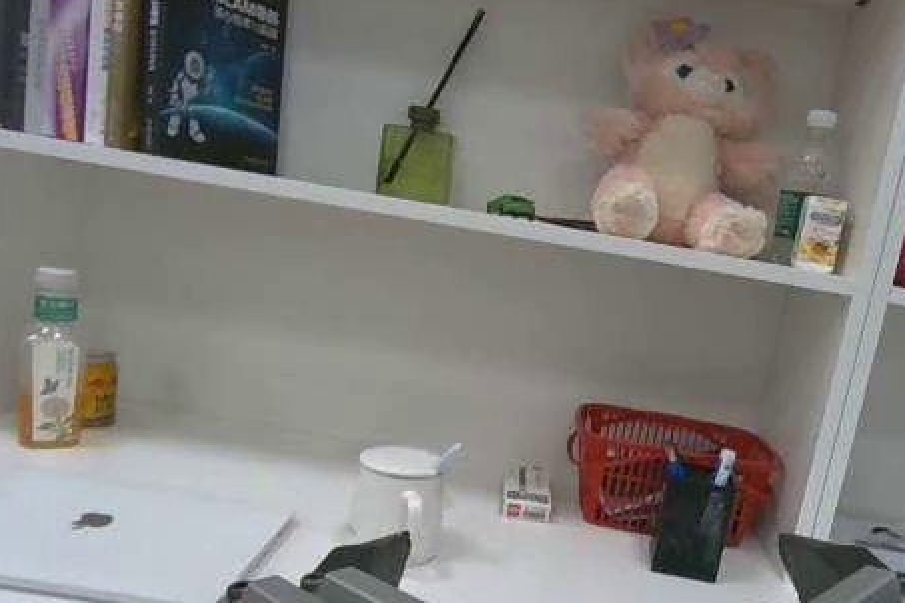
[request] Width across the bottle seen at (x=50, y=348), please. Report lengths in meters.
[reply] ~0.070 m
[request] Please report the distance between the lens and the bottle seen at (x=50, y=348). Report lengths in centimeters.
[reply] ~85.1 cm
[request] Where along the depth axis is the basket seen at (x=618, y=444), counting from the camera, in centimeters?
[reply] ~89.3 cm
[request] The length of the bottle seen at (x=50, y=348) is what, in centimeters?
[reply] ~20.2 cm
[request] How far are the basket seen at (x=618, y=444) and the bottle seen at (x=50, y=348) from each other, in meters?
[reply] ~0.636 m
